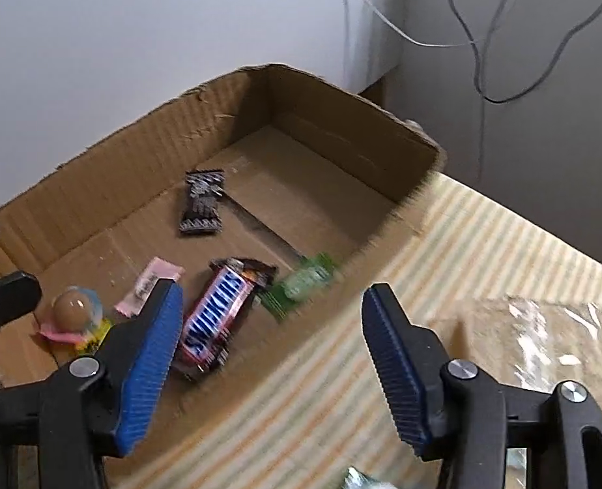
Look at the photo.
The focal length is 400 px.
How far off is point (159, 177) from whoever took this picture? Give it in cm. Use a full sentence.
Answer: The range from the camera to point (159, 177) is 28cm.
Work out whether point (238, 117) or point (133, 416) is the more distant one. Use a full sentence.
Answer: When point (238, 117) and point (133, 416) are compared by camera distance, the farther is point (238, 117).
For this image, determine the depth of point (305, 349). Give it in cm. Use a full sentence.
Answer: The z-distance from the camera to point (305, 349) is 22cm.
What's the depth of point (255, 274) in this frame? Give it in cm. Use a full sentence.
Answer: Point (255, 274) has a depth from the camera of 23cm.
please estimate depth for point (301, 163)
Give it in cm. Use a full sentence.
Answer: Point (301, 163) is at a depth of 30cm.
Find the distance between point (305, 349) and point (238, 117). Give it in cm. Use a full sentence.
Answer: A straight line from point (305, 349) to point (238, 117) would be 19cm long.
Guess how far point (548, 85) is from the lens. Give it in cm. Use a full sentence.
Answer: Point (548, 85) lies at roughly 46cm from the camera.
